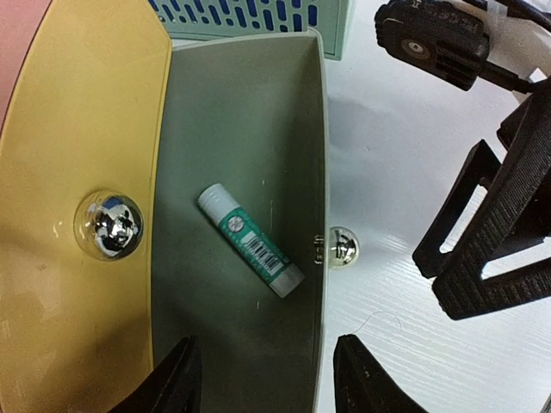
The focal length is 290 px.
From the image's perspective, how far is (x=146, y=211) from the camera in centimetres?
12.1

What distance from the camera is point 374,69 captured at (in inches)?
8.81

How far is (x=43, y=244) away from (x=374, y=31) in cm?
29.0

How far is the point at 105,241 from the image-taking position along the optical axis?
0.079 meters

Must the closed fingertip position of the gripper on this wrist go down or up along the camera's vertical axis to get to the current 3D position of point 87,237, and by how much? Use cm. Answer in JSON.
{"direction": "up", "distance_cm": 4.2}

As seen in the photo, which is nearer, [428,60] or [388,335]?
[428,60]

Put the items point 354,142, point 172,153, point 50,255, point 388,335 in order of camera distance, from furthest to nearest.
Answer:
point 354,142 → point 388,335 → point 172,153 → point 50,255

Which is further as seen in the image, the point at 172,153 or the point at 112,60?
the point at 172,153

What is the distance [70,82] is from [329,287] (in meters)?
0.194

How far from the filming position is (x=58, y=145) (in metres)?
0.071

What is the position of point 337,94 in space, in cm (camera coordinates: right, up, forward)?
(5.8, 8.8, 22.5)

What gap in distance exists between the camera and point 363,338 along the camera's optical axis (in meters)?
0.190

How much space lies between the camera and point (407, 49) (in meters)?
0.116

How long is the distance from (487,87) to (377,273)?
7.96 inches

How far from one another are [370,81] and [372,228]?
0.403 ft

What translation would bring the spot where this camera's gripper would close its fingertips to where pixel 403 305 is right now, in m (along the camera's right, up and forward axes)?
(0.100, -0.023, 0.097)

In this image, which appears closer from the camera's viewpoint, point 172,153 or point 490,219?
point 490,219

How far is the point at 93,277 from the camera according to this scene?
85mm

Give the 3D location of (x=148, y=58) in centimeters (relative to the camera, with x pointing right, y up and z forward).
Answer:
(-5.6, 6.8, 12.0)

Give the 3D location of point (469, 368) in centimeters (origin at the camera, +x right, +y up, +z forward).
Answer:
(16.3, -13.4, 17.0)

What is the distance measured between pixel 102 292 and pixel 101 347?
20 millimetres

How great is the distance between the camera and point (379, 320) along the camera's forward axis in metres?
0.191

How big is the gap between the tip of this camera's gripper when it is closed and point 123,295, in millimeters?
58

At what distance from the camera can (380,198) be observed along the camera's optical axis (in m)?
0.206

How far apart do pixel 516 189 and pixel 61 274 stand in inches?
5.31

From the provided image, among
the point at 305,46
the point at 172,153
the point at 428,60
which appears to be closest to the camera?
the point at 428,60

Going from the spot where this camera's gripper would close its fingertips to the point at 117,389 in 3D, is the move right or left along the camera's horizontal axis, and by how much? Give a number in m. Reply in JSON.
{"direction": "left", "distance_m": 0.057}
